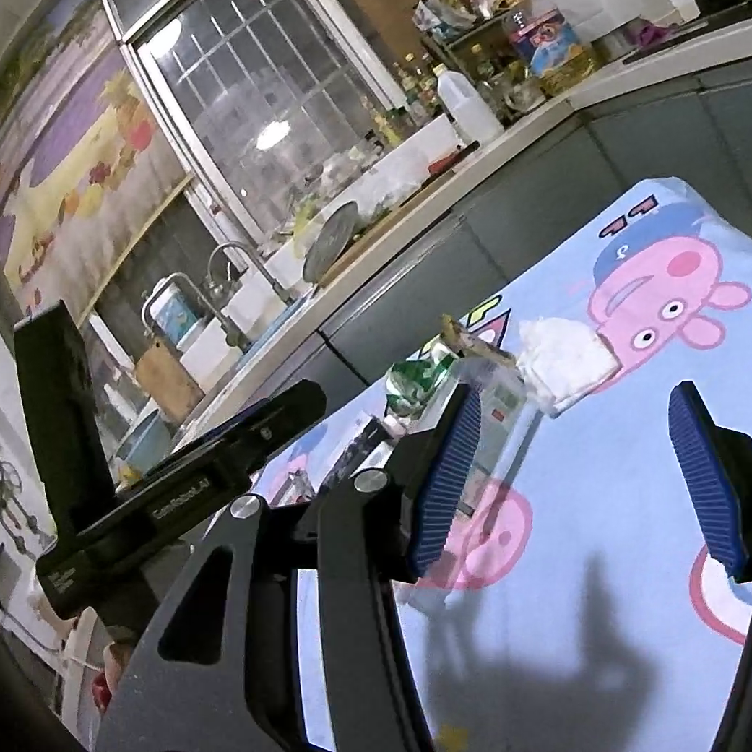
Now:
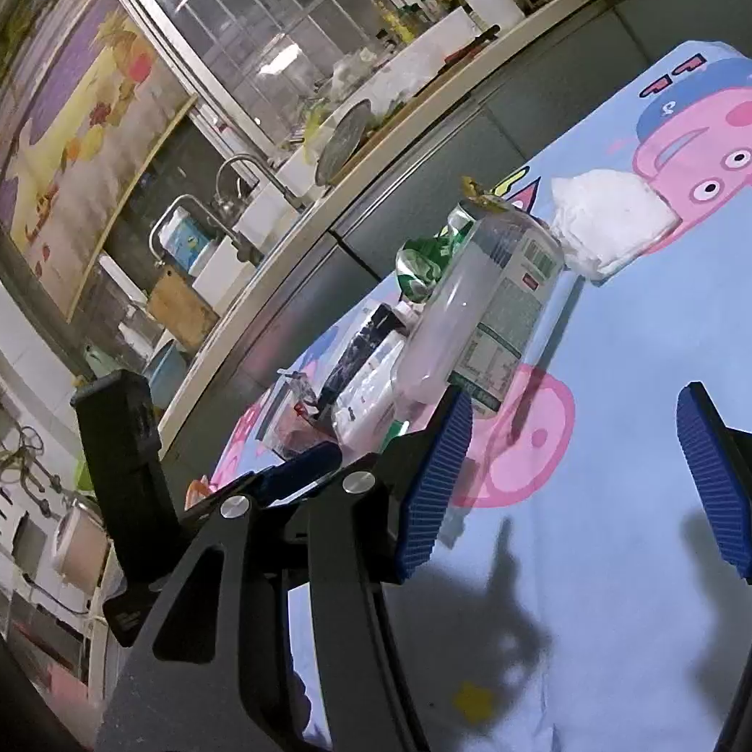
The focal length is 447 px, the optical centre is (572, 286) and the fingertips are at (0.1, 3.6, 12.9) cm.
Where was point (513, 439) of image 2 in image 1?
[484, 538]
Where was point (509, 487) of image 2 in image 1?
[481, 574]
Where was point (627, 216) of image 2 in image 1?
[579, 360]
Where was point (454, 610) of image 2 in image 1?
[439, 664]
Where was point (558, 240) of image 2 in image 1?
[522, 378]
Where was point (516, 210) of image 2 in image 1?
[488, 349]
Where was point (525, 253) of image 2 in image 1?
[494, 392]
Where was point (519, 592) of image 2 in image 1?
[492, 650]
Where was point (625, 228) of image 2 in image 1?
[577, 370]
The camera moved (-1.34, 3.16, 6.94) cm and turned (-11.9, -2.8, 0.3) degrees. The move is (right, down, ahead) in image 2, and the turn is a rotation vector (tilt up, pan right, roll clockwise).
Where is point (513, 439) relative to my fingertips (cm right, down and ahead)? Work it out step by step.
In image 1: (484, 538)
Lens distortion: too large to triangulate
Depth by eye ~ 24.6 cm
Right of the camera ~ -3.4 cm
Down from the camera ~ 8.9 cm
Offset = (right, down, depth) - fingertips = (-3.4, 8.9, 24.6) - (0.1, 3.6, 12.9) = (-3.5, 5.3, 11.7) cm
Between the fingers? no
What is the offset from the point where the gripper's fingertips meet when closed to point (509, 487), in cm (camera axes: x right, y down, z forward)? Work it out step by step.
In image 1: (481, 574)
Lens distortion: too large to triangulate
Depth by eye ~ 22.5 cm
Right of the camera ~ -3.4 cm
Down from the camera ~ 11.0 cm
Offset = (right, down, depth) - fingertips = (-3.4, 11.0, 22.5) - (0.1, 3.6, 12.9) = (-3.5, 7.4, 9.6) cm
Between the fingers? no
